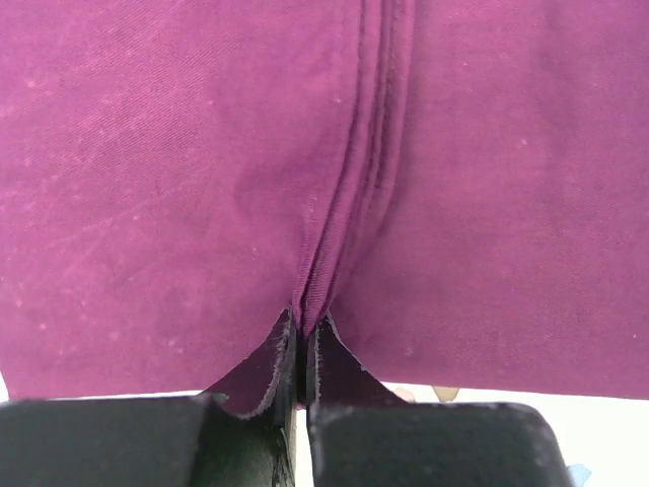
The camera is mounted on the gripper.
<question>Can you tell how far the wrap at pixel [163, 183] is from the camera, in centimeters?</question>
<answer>14.6 cm</answer>
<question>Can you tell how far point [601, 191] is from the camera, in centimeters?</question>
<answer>13.3 cm</answer>
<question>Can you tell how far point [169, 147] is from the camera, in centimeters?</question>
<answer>14.4 cm</answer>
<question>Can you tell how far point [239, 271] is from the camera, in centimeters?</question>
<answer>14.8 cm</answer>
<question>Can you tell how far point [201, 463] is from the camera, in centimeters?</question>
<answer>3.3 cm</answer>
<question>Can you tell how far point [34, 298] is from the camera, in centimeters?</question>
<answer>15.8 cm</answer>
